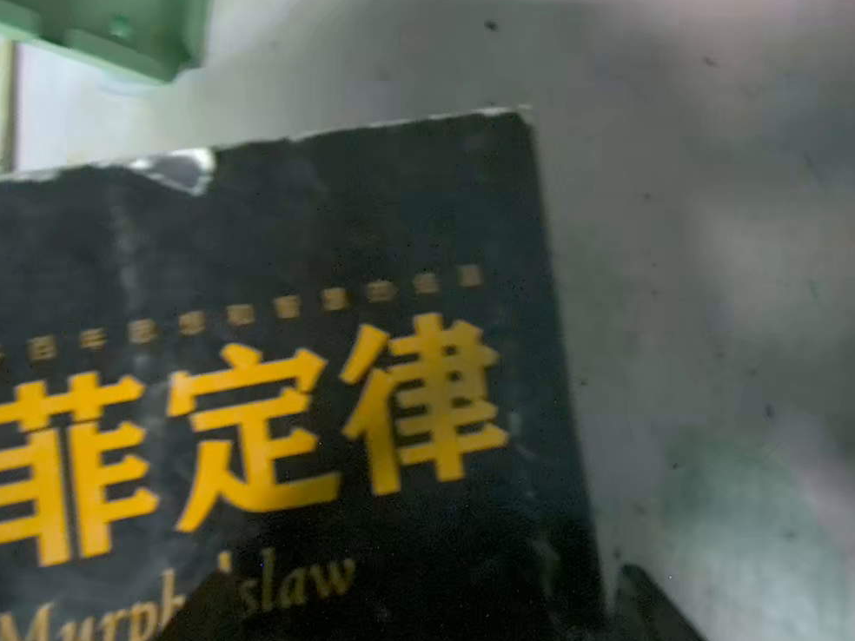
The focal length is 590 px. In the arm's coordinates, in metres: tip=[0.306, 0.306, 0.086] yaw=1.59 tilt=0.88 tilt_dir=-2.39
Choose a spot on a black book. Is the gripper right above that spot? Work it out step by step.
Black book: pixel (27, 398)
Where the gripper would land: (408, 600)
Error right in the image ≈ -0.033 m
Error up in the image ≈ 0.031 m
Image right, in the arm's axes = (cos(yaw), sin(yaw)) = (cos(1.59), sin(1.59)) = (-0.019, 1.000)
Image up, in the arm's axes = (-sin(yaw), cos(yaw)) = (-1.000, -0.019)
Move = error right × image right + error up × image up = -0.033 × (-0.019, 1.000) + 0.031 × (-1.000, -0.019) = (-0.030, -0.034) m
Goal = tip + move = (0.306, 0.306) + (-0.030, -0.034) = (0.276, 0.272) m
Distance to move = √((-0.030)² + (-0.034)²) = 0.045 m
Lined up (within 0.02 m)? 0.045 ≥ 0.02, so no
